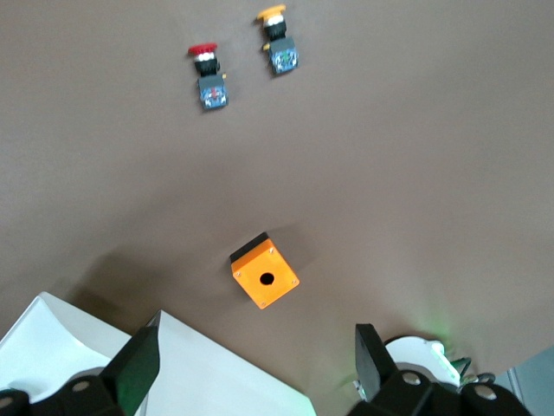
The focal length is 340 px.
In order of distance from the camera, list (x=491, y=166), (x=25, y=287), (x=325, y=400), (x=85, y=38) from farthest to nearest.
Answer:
(x=325, y=400), (x=491, y=166), (x=25, y=287), (x=85, y=38)

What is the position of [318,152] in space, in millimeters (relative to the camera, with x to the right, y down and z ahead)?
(62, -88, 517)

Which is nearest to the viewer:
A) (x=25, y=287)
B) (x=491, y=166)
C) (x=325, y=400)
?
(x=25, y=287)

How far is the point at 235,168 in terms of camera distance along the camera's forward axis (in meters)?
0.497

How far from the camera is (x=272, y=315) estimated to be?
58.9 cm

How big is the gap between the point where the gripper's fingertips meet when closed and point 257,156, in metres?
0.363

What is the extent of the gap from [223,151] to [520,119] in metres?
0.513

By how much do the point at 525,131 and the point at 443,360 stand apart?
1.472ft

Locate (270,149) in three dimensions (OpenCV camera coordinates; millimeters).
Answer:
(-13, -89, 499)

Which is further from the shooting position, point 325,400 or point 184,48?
point 325,400

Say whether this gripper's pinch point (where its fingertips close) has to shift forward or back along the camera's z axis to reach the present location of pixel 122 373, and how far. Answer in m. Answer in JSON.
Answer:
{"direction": "back", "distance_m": 0.049}

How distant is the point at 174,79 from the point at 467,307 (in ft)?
2.269

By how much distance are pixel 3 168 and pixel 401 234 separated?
60.7cm

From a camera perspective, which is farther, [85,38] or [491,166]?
[491,166]

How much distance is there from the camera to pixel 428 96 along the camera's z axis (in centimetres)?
52.7

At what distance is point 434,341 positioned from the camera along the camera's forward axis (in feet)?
2.249

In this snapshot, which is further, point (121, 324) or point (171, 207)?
point (121, 324)

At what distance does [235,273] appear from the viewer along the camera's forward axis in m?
0.481

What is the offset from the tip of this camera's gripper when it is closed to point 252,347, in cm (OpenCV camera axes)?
(-3.7, 18.9, 43.7)

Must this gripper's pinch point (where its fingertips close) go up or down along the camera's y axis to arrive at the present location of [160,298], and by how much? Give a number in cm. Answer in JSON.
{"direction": "down", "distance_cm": 8.3}

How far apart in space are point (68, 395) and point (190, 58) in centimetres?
42.8

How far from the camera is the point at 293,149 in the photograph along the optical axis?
1.664ft

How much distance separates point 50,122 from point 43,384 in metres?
0.347

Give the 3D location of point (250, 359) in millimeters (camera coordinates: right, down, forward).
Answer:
(-52, 272, 607)

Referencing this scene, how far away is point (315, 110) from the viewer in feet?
1.628

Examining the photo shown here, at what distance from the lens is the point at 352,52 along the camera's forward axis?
48.2 centimetres

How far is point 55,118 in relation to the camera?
428 millimetres
